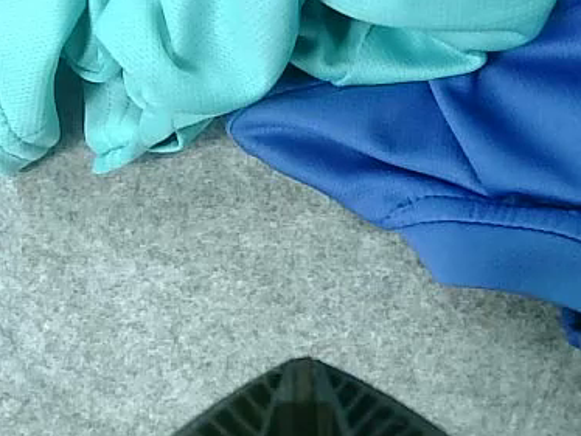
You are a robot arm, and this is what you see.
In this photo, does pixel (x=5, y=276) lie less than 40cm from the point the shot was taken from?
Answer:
Yes.
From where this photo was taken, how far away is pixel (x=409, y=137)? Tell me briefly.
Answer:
It's 20cm away.
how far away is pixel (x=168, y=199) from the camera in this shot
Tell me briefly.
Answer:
I'd say 23cm.
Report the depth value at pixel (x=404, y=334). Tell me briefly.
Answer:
Depth: 21cm.
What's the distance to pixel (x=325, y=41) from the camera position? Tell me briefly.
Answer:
20cm, roughly.
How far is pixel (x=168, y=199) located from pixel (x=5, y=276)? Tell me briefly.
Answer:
About 6cm.
